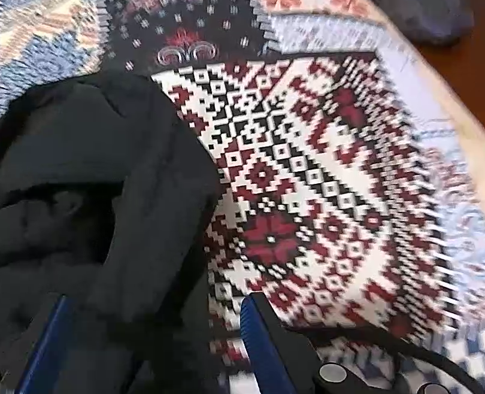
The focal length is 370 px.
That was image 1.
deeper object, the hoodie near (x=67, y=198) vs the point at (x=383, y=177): point at (x=383, y=177)
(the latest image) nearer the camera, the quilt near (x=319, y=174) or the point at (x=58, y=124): point at (x=58, y=124)
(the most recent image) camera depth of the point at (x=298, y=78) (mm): 257
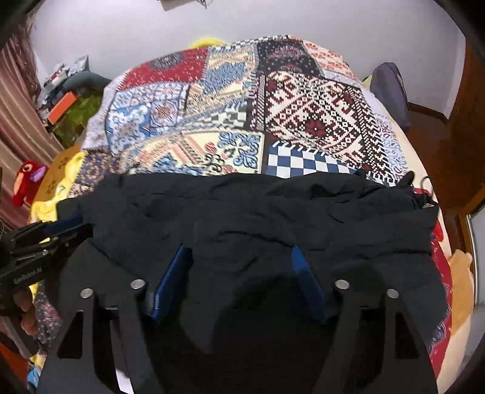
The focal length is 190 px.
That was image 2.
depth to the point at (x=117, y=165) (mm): 282
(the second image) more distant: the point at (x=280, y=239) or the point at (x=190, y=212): point at (x=190, y=212)
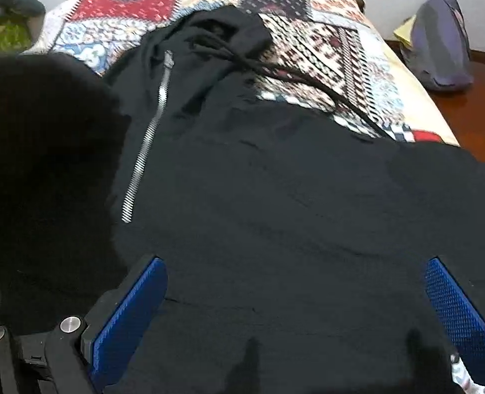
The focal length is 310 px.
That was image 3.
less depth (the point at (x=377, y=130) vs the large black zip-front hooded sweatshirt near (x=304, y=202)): large black zip-front hooded sweatshirt near (x=304, y=202)
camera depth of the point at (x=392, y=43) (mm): 1257
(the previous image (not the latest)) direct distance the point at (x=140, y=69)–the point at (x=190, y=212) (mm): 529
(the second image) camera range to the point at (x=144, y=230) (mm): 130
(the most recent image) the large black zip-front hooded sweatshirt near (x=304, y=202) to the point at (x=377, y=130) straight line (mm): 162
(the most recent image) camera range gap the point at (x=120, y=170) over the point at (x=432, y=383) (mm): 143
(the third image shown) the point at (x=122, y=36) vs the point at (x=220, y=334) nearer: point at (x=220, y=334)
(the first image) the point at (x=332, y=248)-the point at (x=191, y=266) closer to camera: point at (x=191, y=266)
